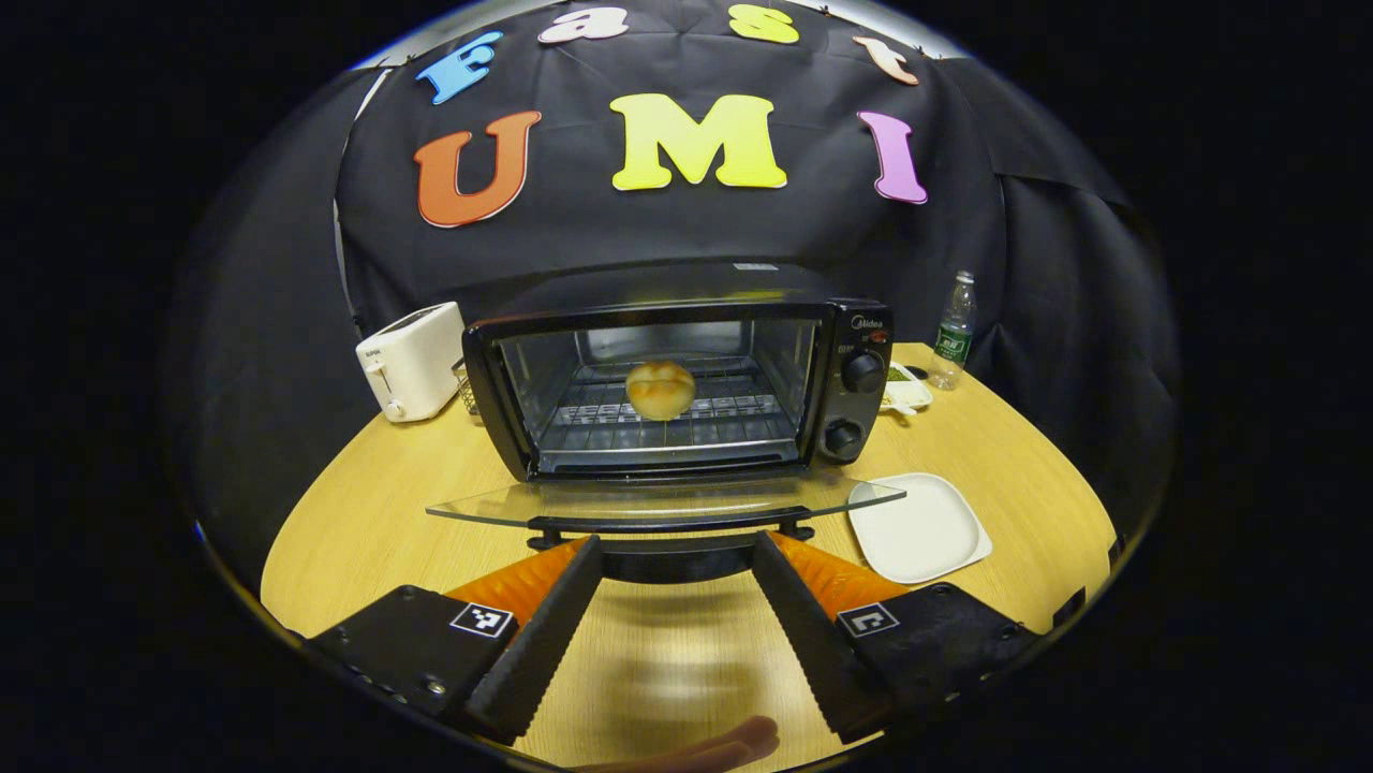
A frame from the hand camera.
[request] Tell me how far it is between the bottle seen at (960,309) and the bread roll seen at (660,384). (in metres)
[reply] 0.446 metres.
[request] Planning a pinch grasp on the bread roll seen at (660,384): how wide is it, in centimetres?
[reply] 6.3 centimetres.
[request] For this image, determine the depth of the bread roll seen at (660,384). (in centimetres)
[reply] 31.4 centimetres.
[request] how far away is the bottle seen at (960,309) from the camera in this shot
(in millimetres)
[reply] 361 millimetres.
